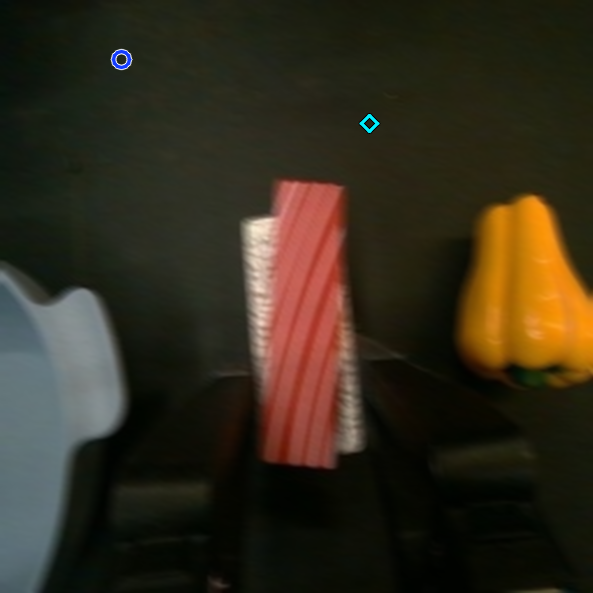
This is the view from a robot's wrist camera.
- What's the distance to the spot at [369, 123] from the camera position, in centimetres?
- roughly 18.3 cm
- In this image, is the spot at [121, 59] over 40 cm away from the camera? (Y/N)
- N
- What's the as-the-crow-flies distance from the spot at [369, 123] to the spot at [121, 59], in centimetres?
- roughly 13.0 cm
